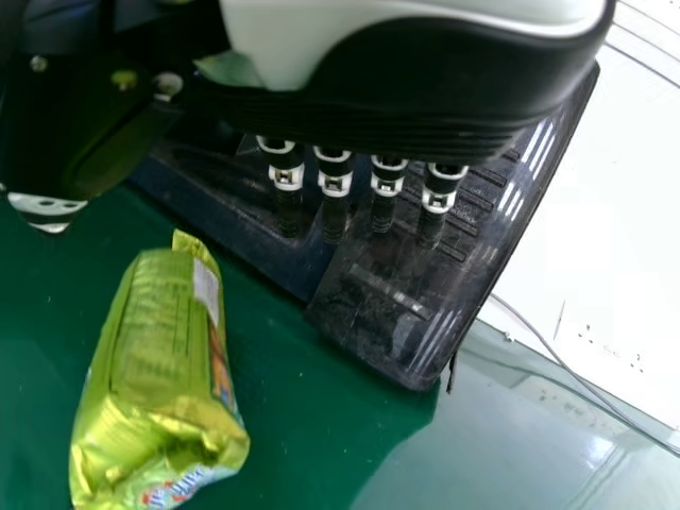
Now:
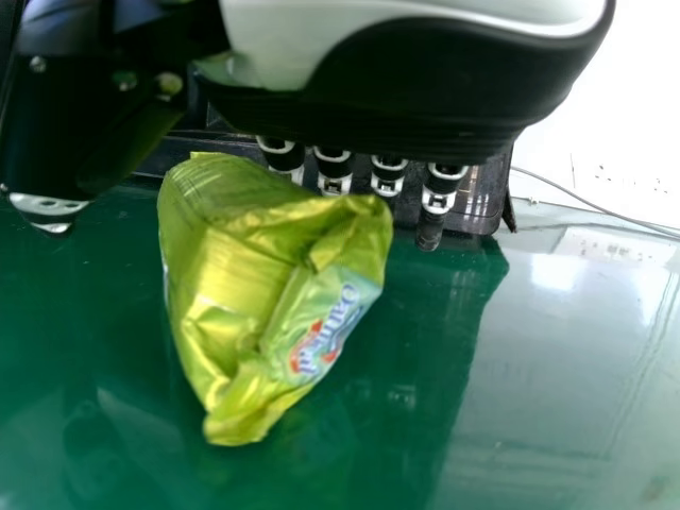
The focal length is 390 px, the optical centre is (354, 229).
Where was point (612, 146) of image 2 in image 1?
[606, 311]
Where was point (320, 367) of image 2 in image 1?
[168, 502]
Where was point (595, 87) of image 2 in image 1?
[611, 251]
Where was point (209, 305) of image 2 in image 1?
[93, 443]
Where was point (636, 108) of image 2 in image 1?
[643, 283]
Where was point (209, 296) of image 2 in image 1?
[94, 439]
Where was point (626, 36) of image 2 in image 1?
[660, 210]
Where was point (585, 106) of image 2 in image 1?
[594, 266]
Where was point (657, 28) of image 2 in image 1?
out of view
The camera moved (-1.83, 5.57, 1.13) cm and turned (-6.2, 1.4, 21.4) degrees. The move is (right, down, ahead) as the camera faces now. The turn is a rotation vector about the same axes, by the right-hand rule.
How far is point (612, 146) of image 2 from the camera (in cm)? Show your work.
Same point in image 1: (606, 311)
Lens distortion: too large to triangulate
Depth by eye ~ 53.5 cm
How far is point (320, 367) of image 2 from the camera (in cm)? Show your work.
Same point in image 1: (168, 502)
Lens distortion: too large to triangulate
Depth by eye ~ 8.8 cm
